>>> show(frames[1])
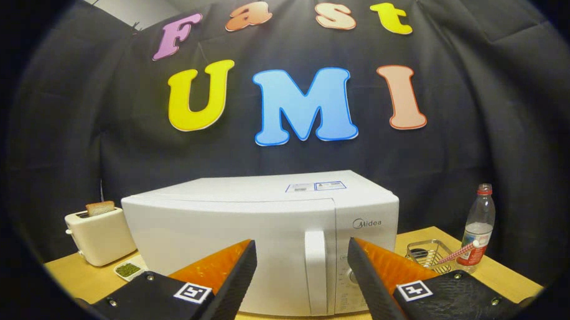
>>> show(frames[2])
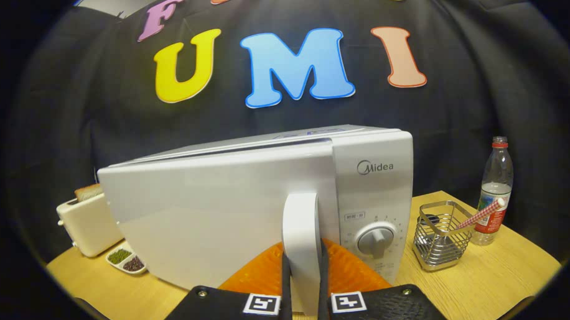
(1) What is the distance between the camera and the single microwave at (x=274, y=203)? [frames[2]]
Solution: 14.9 centimeters.
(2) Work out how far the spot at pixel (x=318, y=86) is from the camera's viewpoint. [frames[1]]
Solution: Approximately 66.6 centimeters.
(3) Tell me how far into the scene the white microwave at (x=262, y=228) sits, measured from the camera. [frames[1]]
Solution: It's about 20.3 centimeters away.
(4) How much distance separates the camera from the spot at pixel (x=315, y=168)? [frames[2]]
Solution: 14.3 centimeters from the camera.
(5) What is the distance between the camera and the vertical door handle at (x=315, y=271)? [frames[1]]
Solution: About 17.5 centimeters.
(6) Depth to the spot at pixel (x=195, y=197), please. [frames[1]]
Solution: I'd estimate 26.3 centimeters.
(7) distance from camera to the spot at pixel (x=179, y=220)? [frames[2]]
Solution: Its depth is about 17.3 centimeters.
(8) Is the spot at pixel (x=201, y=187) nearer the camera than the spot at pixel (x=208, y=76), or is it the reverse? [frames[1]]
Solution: The spot at pixel (x=201, y=187) is closer.
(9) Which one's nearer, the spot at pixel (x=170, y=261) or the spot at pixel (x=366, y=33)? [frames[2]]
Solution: The spot at pixel (x=170, y=261) is the nearer one.
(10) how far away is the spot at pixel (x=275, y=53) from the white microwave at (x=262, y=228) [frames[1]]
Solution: About 74.4 centimeters, straight-line.
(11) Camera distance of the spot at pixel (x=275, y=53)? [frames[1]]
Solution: Approximately 69.6 centimeters.
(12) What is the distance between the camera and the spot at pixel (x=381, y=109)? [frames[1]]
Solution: 63.4 centimeters or so.
